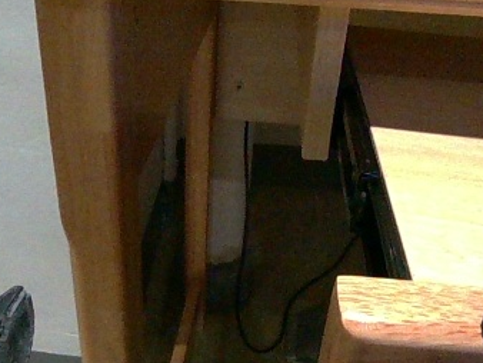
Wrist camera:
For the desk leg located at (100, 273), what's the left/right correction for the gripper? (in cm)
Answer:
left by 7.6
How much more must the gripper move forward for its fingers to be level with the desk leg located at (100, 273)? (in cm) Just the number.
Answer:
21.1
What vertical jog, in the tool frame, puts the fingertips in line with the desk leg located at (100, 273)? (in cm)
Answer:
down by 15.5
